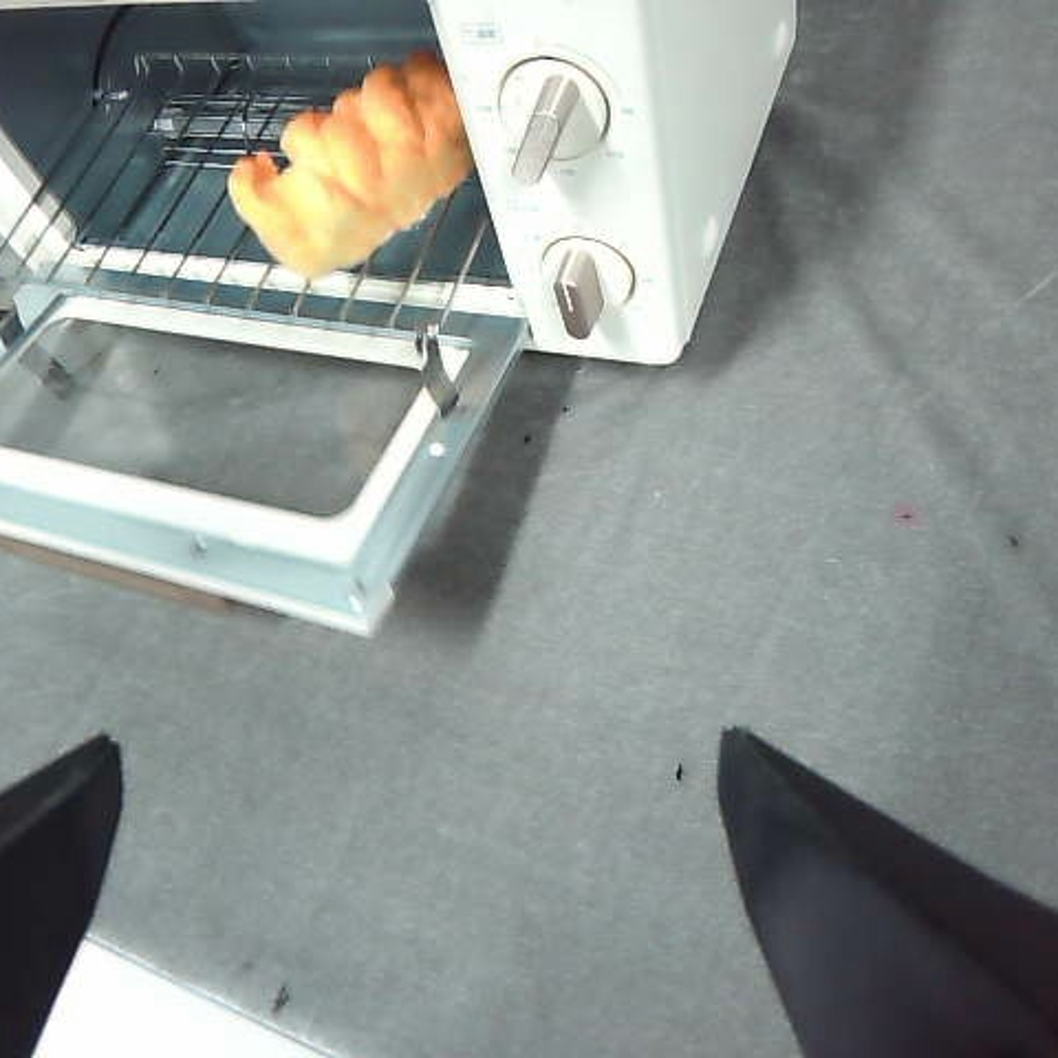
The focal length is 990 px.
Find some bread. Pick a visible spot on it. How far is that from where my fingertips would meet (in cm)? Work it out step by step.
Where the fingertips would meet: at (427, 764), depth ≈ 12.3 cm
Bread: at (369, 164), depth ≈ 38.3 cm
Forward = object depth - fingertip depth = 38.3 - 12.3 = 26.0 cm
Right of the fingertips ≈ -2.0 cm
Down from the fingertips ≈ -16.9 cm
Straight-line distance = sqrt(forward^2 + right^2 + down^2) = sqrt(26.0^2 + (-2.0)^2 + (-16.9)^2) = 31.1 cm
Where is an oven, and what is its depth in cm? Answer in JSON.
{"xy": [95, 122], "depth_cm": 53.5}
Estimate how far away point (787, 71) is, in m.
0.52
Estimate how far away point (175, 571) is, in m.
0.40
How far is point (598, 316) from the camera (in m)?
0.39
